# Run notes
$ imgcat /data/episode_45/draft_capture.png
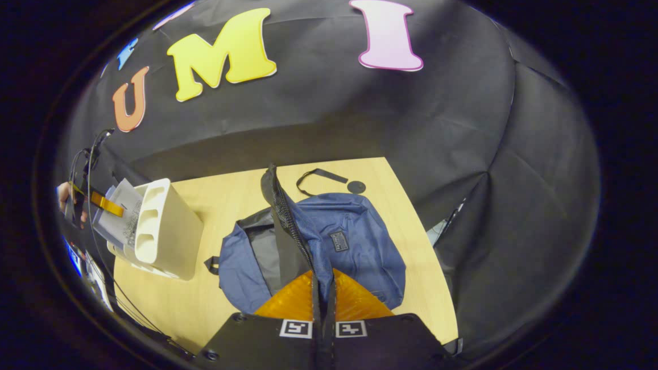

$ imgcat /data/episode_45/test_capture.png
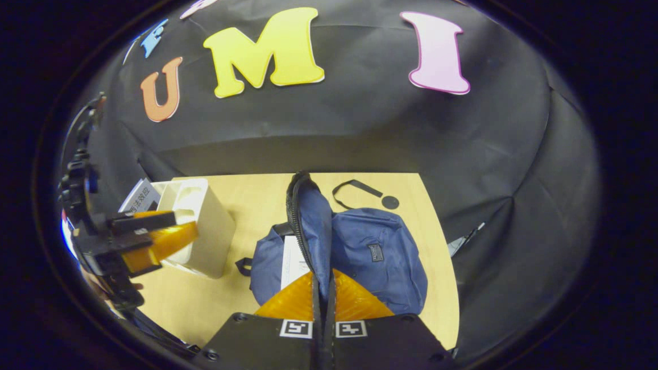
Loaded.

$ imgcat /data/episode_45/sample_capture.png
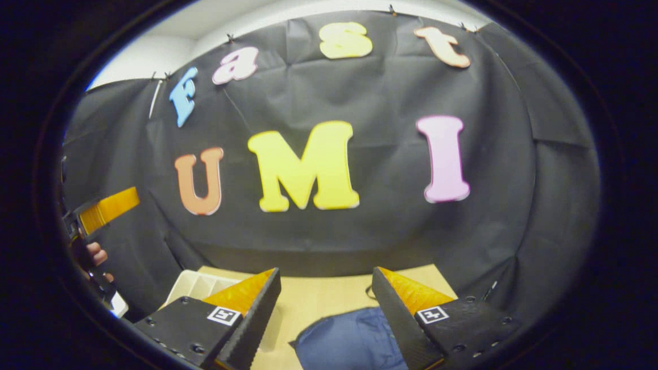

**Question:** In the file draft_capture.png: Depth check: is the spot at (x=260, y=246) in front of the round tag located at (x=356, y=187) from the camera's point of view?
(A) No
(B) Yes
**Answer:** (B) Yes

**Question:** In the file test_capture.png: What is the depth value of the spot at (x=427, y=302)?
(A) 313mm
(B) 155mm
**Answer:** (A) 313mm

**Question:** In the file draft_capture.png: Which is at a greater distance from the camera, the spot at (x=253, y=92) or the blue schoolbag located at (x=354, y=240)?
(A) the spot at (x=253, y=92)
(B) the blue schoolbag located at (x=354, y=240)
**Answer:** (A) the spot at (x=253, y=92)

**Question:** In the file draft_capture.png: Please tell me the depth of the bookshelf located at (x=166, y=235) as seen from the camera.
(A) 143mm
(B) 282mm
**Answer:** (B) 282mm

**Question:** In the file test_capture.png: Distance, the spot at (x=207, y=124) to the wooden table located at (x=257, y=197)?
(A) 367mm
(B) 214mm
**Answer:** (A) 367mm

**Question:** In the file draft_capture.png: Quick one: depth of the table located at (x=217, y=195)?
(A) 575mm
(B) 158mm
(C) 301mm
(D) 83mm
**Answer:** (A) 575mm

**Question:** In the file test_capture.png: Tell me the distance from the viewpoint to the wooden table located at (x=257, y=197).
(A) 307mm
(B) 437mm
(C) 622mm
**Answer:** (C) 622mm

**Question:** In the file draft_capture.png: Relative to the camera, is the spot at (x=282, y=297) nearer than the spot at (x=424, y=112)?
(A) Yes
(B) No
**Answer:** (A) Yes

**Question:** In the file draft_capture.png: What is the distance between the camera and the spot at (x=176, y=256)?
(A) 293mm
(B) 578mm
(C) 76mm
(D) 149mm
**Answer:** (A) 293mm

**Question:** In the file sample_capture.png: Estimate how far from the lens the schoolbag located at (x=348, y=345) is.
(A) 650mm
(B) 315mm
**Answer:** (B) 315mm

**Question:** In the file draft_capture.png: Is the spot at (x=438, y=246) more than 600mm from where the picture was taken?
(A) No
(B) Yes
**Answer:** (B) Yes

